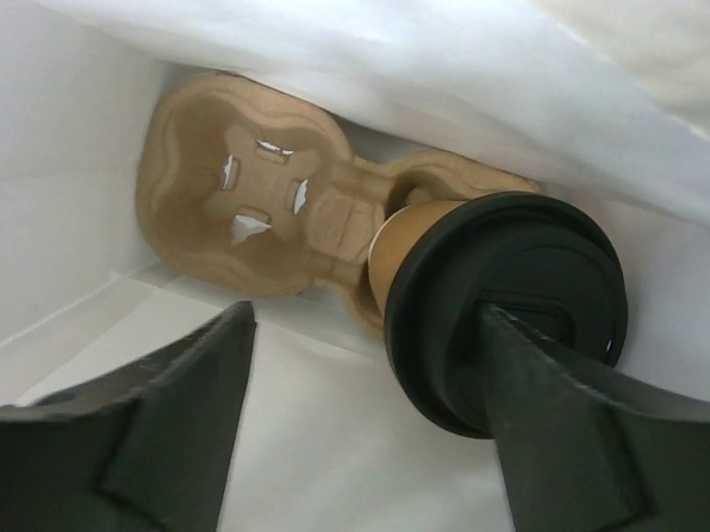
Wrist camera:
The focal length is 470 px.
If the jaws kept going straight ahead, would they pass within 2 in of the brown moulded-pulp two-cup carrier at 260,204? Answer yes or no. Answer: no
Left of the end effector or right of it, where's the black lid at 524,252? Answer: right
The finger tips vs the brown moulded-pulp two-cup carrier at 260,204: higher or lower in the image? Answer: lower
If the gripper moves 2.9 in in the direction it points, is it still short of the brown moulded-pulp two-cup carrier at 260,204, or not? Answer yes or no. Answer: yes
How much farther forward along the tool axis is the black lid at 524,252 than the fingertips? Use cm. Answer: 1 cm
